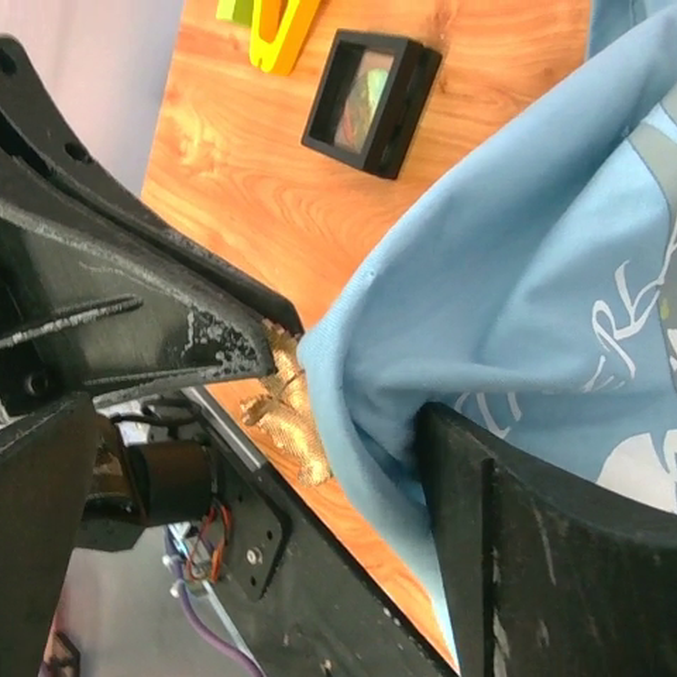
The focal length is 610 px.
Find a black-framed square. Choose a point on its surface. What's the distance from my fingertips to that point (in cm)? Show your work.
Where the fingertips would meet: at (254, 408), depth ≈ 14.9 cm
Black-framed square: at (382, 66), depth ≈ 32.3 cm
Ahead = object depth − fingertip depth = 32.3 − 14.9 = 17.4 cm
Right of the fingertips ≈ 6.2 cm
Down from the fingertips ≈ -16.2 cm
Total distance = √(ahead² + right² + down²) = √(17.4² + 6.2² + (-16.2)²) = 24.6 cm
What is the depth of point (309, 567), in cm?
37.8
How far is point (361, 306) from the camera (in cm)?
12.4
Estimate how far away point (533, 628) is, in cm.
7.8
